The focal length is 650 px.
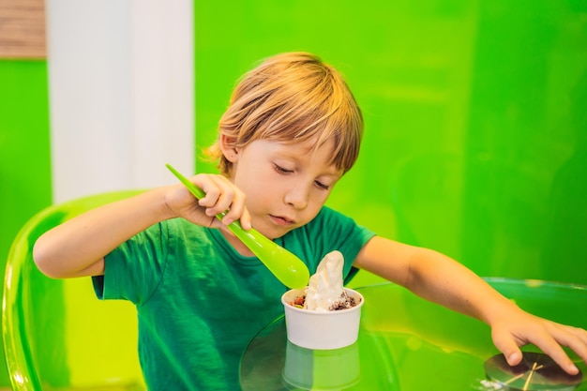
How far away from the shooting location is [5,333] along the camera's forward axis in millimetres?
734

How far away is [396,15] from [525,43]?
11.8 inches

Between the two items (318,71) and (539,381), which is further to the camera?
(318,71)

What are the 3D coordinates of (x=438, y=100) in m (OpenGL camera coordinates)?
(0.33, 0.22, -1.51)

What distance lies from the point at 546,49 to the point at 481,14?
166mm

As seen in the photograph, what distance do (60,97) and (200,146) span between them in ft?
1.22

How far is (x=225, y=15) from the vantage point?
4.72 feet

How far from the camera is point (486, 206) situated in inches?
61.3

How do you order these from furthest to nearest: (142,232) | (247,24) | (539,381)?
(247,24) > (142,232) > (539,381)

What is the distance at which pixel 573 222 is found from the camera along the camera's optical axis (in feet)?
5.02

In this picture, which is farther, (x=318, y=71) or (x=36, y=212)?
(x=36, y=212)

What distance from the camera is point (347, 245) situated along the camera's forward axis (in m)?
1.03

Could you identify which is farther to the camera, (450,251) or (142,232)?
(450,251)

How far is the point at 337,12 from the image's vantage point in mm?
1455

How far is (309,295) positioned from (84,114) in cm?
104

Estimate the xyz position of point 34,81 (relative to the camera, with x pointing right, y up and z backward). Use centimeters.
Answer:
(-62, 27, -156)

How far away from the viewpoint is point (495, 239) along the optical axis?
1.57m

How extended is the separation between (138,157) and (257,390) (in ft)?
3.25

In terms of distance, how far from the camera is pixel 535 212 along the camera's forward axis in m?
1.54

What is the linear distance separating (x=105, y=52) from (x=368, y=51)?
62cm

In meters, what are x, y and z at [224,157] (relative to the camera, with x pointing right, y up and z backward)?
(-0.11, 0.06, -1.01)

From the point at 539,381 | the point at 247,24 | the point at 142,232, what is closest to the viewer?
the point at 539,381

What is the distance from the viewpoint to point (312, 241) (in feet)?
3.42
